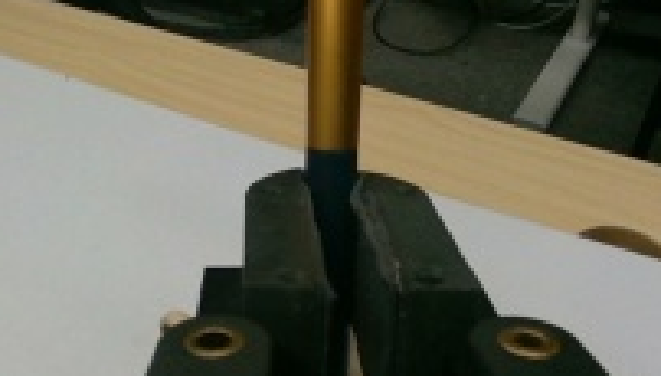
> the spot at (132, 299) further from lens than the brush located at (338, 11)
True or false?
true
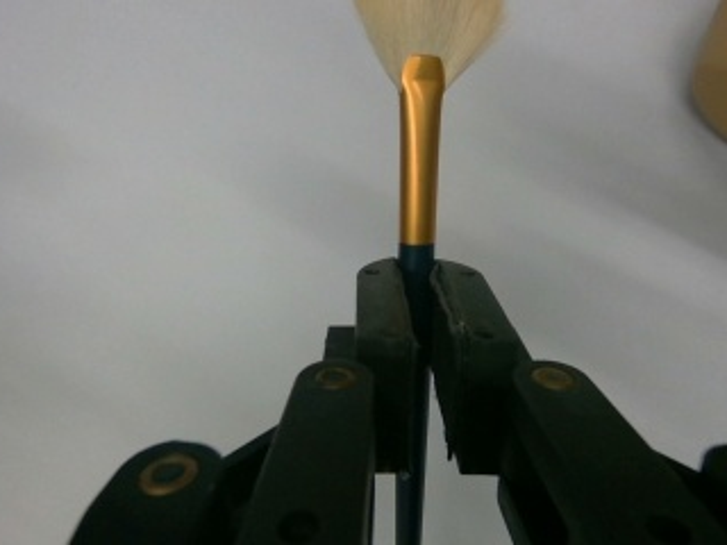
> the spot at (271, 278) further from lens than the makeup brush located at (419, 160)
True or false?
true
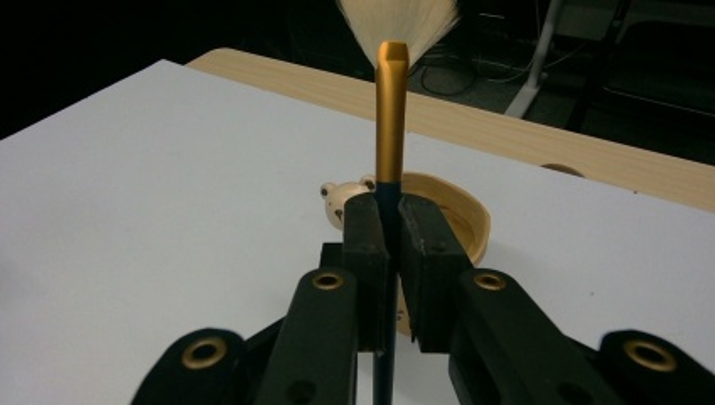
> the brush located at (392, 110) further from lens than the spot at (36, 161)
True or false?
false
